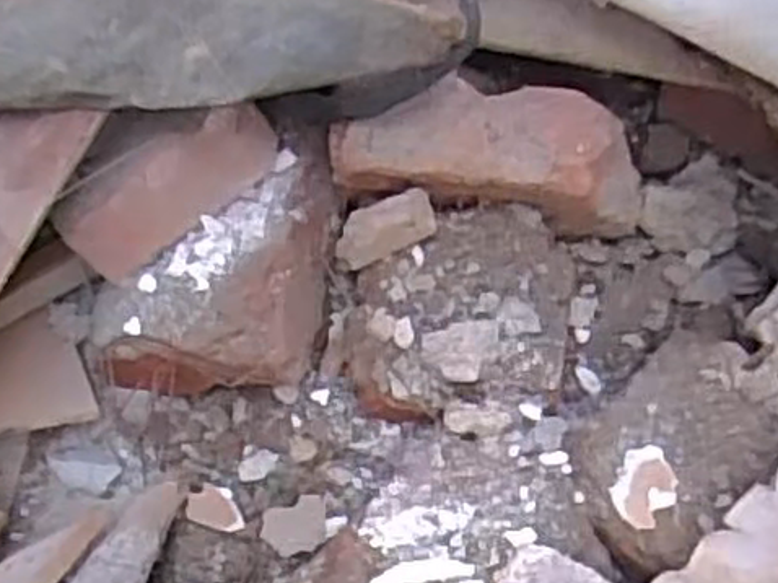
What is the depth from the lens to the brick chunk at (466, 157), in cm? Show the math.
Edge pixels: (332, 133), (641, 184)
Real span across the line of sight ≈ 14.3 cm
Apparent span = sqrt((641 - 332)^2 + (184 - 133)^2) = 313 px
Focal length ≈ 1140 px
Distance = focal length * real span / apparent span = 1140 * 14.3 / 313 = 52.1 cm
